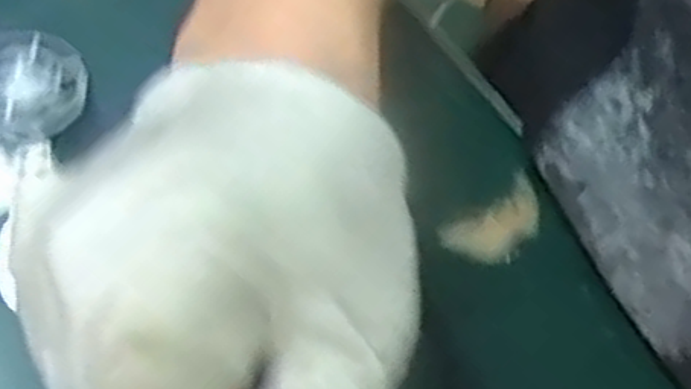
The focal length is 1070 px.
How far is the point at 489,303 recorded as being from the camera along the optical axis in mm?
335

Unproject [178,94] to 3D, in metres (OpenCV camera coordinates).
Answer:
(-0.038, -0.023, 0.243)

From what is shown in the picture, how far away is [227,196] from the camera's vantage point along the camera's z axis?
20.2cm

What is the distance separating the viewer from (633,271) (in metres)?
0.32

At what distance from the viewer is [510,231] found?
1.130 feet

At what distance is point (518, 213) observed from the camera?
0.35 meters

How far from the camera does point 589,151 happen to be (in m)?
0.33

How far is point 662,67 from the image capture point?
1.032 ft

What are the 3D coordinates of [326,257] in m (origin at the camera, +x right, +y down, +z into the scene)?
(-0.004, 0.013, 0.214)

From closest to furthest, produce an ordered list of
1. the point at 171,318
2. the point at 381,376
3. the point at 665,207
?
the point at 171,318, the point at 381,376, the point at 665,207

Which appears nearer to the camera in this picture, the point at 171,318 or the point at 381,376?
the point at 171,318

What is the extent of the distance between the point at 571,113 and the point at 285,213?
15.6 cm

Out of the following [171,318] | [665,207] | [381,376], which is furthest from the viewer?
[665,207]

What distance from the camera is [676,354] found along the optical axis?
0.32 metres

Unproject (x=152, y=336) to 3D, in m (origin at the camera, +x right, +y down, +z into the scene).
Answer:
(-0.035, 0.026, 0.191)

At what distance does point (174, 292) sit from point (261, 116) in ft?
0.16

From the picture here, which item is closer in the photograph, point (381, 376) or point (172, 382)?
point (172, 382)

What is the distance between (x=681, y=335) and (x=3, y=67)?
227mm

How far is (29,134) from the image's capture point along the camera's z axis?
1.095ft

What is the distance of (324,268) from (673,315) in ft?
0.48

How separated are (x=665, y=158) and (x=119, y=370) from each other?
19.1 centimetres

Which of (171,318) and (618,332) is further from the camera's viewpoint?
(618,332)

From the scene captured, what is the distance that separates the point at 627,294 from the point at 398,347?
125 mm
